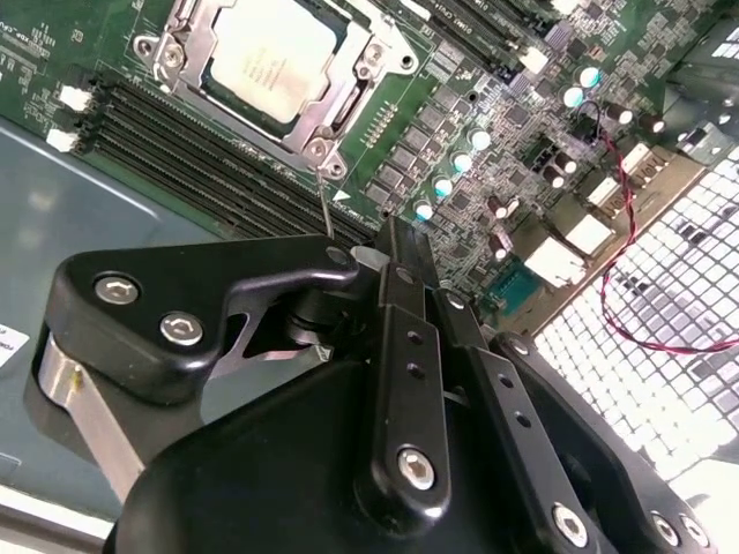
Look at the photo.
The depth of pixel [507, 51] is eighteen centimetres.
Between pixel [338, 259] and pixel [698, 106], the one more in the foreground is pixel [338, 259].
The photo places pixel [530, 165] at a depth of twenty-one centimetres.
